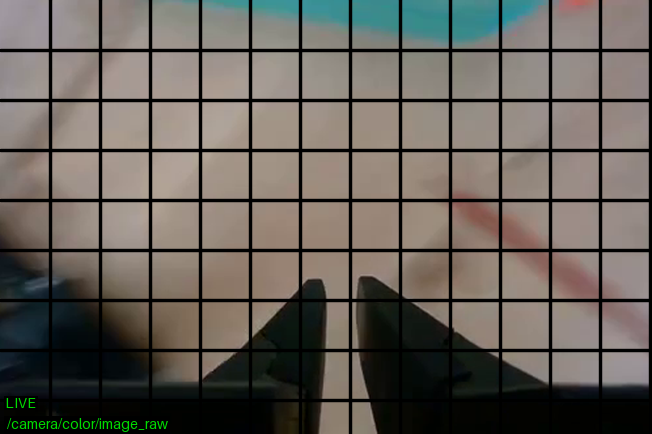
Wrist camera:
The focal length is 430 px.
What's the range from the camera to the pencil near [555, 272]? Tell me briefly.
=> Roughly 25.9 centimetres from the viewpoint.
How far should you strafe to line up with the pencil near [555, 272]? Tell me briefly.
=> Estimate: 15.2 centimetres right.
